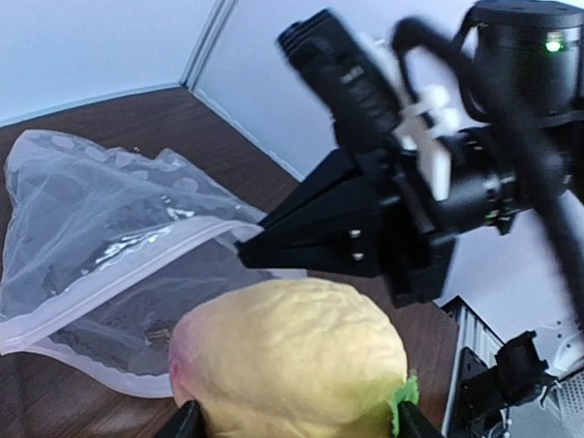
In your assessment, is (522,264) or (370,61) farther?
(522,264)

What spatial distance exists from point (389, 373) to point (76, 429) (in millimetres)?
255

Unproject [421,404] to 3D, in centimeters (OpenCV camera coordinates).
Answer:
(17.3, 24.4, 39.5)

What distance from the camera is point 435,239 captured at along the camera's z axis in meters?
0.14

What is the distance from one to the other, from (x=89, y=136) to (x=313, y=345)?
46.6 centimetres

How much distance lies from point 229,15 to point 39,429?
27.31 inches

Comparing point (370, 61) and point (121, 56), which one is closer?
point (370, 61)

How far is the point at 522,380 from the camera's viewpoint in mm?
346

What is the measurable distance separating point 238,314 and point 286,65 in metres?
0.60

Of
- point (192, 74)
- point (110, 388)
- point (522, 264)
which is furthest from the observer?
point (192, 74)

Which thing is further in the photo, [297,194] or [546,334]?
[546,334]

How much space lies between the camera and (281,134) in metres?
0.66

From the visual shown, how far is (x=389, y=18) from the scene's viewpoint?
0.50m

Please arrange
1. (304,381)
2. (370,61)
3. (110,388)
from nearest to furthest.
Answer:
(304,381) < (370,61) < (110,388)

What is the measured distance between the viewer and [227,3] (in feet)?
1.88

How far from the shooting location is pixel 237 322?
0.283ft

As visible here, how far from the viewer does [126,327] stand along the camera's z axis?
277 mm

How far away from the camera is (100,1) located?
0.38 metres

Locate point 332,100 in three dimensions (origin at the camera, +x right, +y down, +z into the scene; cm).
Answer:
(1.4, -4.0, 11.3)

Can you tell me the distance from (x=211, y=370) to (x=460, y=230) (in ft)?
0.47

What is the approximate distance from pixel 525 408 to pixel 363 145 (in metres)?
0.68

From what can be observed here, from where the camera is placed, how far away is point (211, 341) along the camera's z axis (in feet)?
0.28

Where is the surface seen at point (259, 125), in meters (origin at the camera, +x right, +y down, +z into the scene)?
(-0.064, -0.183, 0.667)
